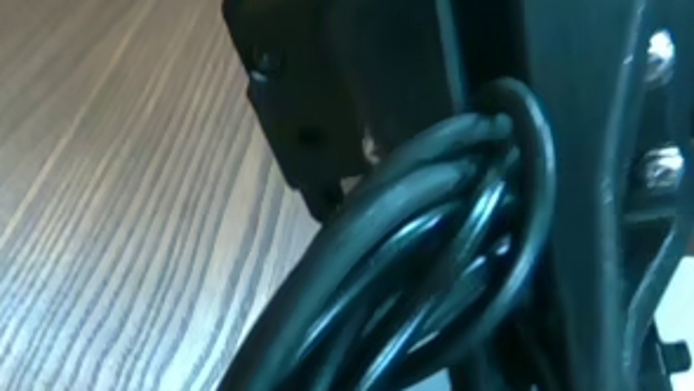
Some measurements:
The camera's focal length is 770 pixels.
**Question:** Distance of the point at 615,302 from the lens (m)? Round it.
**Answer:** ~0.11m.

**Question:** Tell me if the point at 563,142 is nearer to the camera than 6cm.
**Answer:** No.

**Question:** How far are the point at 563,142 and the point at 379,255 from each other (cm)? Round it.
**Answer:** ~3cm.

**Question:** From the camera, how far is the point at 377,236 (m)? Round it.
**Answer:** ~0.09m.

